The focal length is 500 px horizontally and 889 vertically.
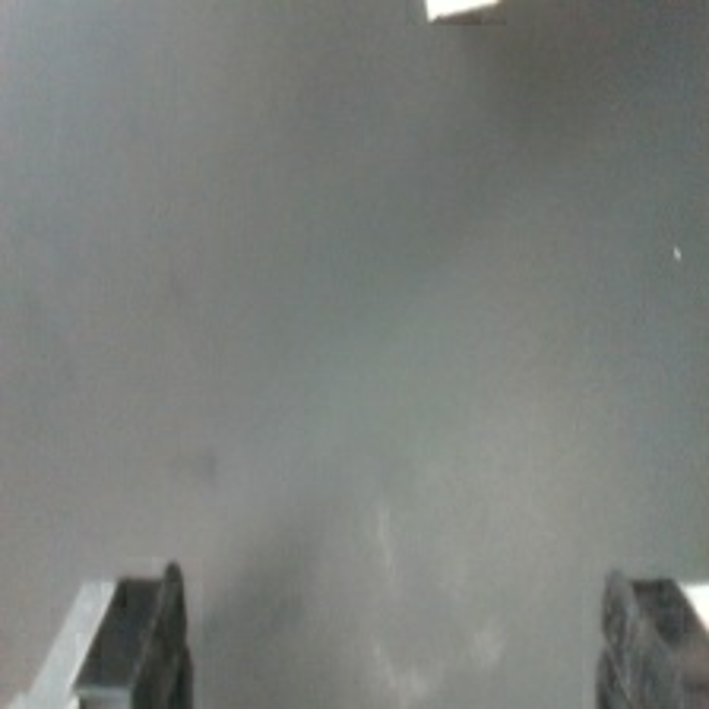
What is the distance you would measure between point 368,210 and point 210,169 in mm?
44

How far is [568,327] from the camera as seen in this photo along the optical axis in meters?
0.162

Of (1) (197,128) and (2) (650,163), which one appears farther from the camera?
(2) (650,163)

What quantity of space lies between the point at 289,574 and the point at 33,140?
3.89 inches

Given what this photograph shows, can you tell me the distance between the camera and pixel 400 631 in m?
0.172

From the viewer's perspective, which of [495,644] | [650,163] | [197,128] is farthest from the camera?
[495,644]

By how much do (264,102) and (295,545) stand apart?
0.253 feet

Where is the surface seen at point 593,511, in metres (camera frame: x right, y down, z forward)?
(0.082, 0.032, 0.176)

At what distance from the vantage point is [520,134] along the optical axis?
0.148 m

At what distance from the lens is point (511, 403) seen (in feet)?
0.536

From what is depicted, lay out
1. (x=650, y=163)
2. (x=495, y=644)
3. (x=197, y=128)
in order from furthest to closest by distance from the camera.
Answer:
(x=495, y=644)
(x=650, y=163)
(x=197, y=128)

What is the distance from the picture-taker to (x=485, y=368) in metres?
0.160

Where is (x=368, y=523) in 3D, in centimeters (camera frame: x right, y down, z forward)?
(0.3, 3.2, 16.3)

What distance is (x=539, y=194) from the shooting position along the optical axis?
0.152 meters

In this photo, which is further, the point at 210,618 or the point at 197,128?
the point at 210,618

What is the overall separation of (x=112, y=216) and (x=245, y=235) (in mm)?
34

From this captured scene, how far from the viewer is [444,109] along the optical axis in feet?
0.469

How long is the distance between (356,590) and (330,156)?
80mm

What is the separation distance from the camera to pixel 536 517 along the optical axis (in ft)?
0.567

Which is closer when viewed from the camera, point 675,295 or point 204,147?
point 204,147

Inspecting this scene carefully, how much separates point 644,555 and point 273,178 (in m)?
0.152

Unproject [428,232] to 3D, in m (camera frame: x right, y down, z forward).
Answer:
(0.021, -0.020, 0.149)

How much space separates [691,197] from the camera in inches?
6.33
